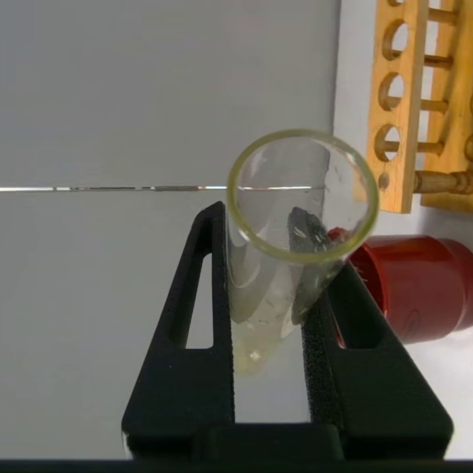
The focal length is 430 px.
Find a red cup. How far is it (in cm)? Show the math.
Pixel: (416, 290)
Endpoints: (398, 235), (457, 330)
Size in pixels = sqrt((457 - 398)^2 + (330 - 235)^2) = 112 px
Physical size: about 7.6 cm
Distance = focal length * physical size / size in pixels = 430 * 7.6 / 112 = 29.2 cm
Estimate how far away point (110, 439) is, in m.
0.476
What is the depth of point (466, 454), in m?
0.319
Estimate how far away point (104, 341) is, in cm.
45.2
